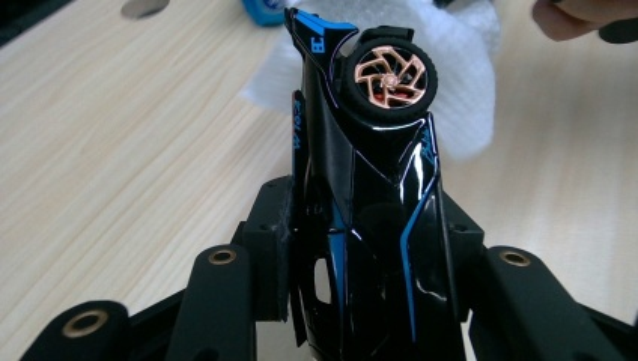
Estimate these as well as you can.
Say the depth of the shiny black toy car near (361, 196). I need it in millimeters.
Answer: 76 mm
Find the depth of the point at (208, 97). I need it in millimeters.
Answer: 247 mm
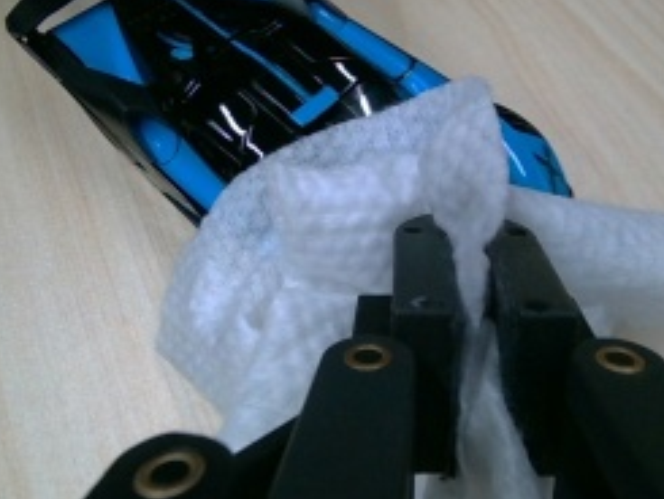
Say the depth of the wipe near (369, 207). I need it in millimeters.
Answer: 94 mm
Find the depth of the point at (256, 296). I need it in millimeters.
Answer: 100 mm
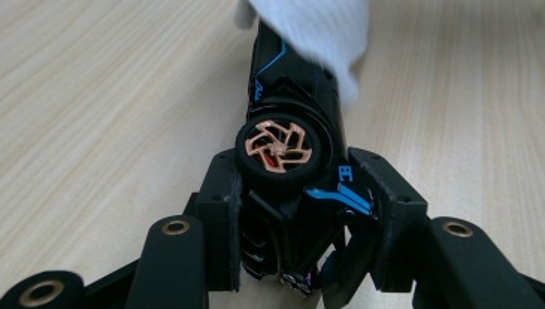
Say the depth of the point at (6, 48). I need it in millimeters.
Answer: 198 mm
Find the depth of the point at (15, 115). I need it in millimeters.
Answer: 168 mm
